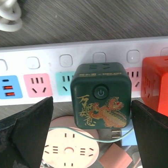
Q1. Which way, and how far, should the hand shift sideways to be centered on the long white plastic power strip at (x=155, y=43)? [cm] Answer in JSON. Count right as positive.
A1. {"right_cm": 7.7}

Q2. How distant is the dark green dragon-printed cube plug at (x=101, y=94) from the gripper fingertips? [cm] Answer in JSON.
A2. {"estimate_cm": 1.4}

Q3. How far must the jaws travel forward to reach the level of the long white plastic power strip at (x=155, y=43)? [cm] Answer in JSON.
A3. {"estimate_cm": 7.2}

